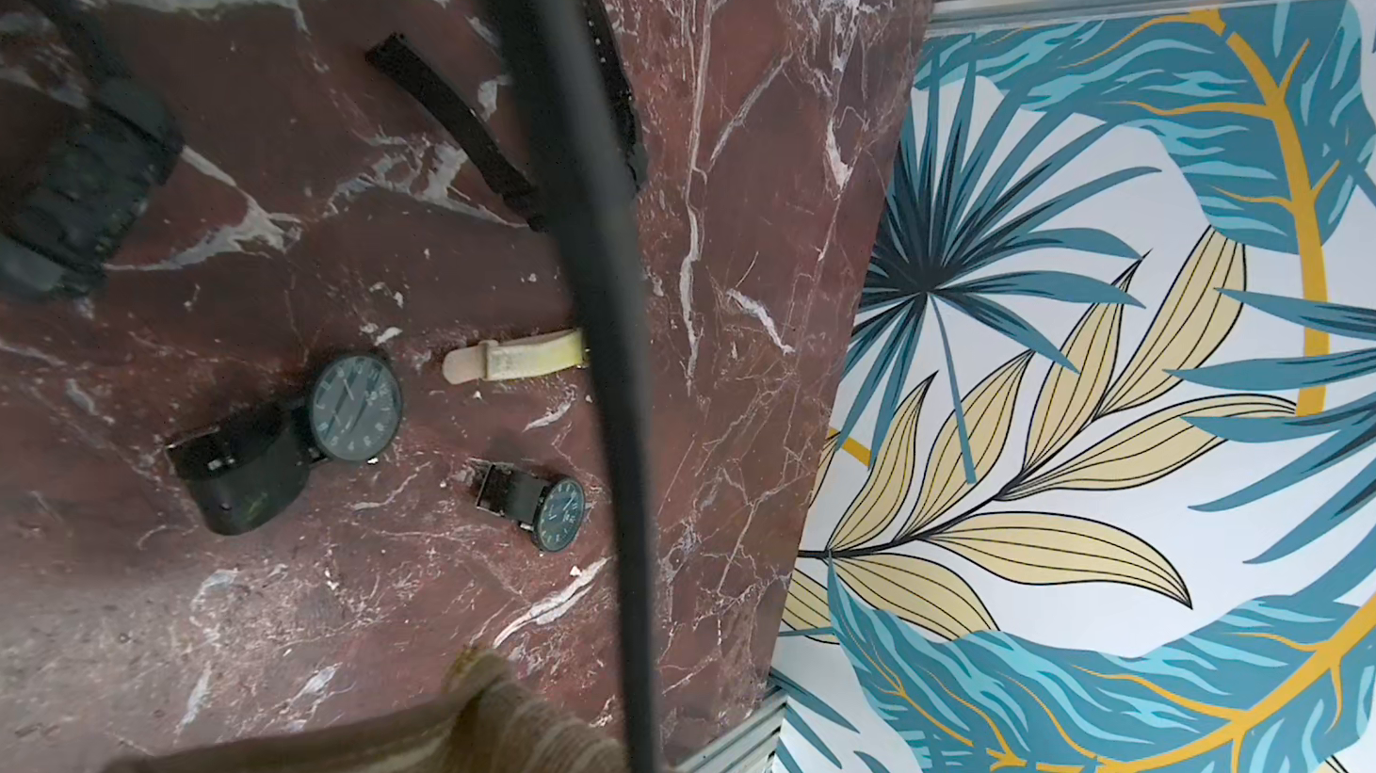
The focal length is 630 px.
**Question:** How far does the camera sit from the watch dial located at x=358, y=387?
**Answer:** Estimated at 24 centimeters.

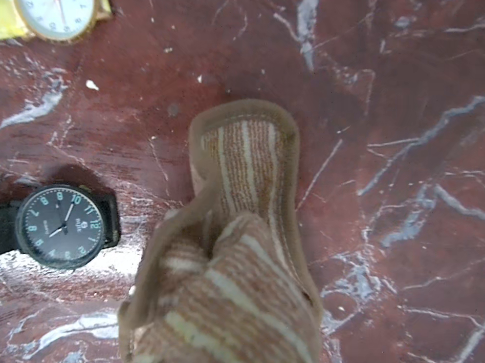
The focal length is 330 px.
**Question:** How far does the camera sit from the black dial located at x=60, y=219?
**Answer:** Estimated at 16 centimeters.

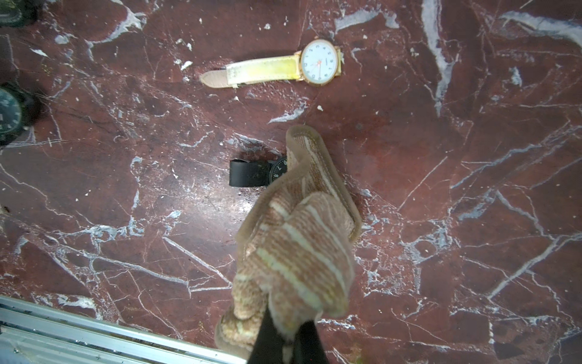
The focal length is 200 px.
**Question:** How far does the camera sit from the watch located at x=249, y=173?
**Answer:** Estimated at 18 centimeters.

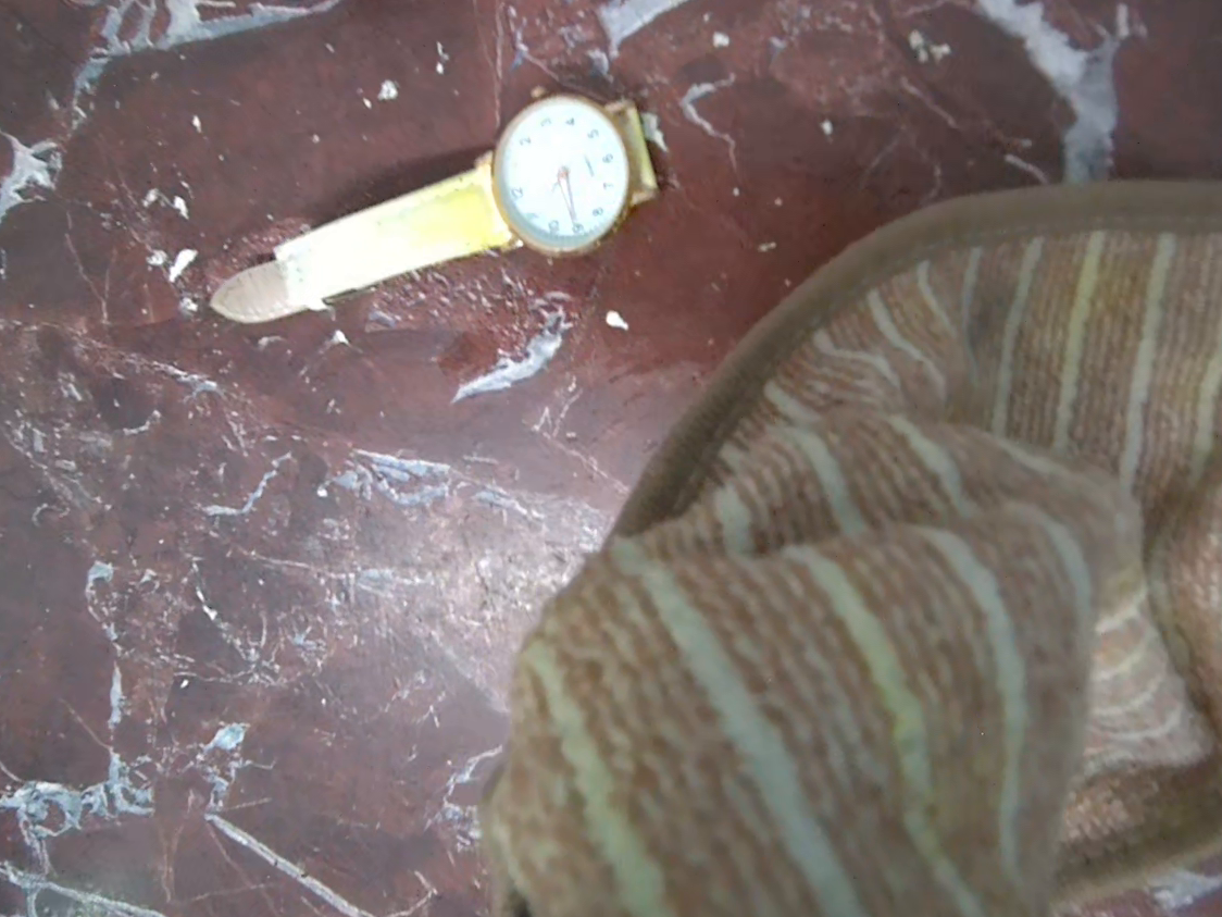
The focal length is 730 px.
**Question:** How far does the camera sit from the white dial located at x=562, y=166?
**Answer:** Estimated at 16 centimeters.

